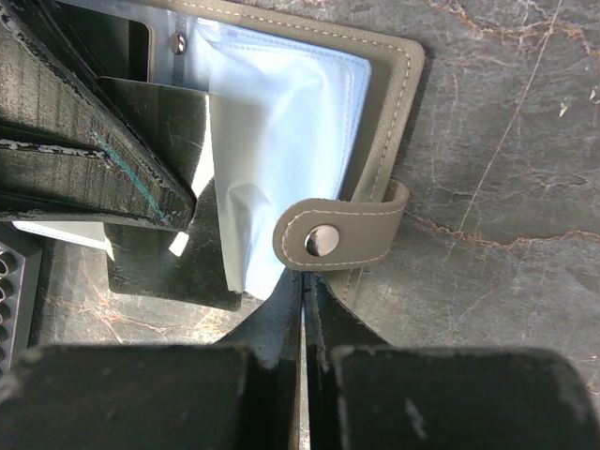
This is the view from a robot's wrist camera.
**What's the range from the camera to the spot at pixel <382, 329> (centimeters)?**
It's roughly 15.6 cm from the lens.

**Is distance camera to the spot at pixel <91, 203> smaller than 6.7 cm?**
No

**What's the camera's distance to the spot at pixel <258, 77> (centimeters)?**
12.6 cm, roughly.

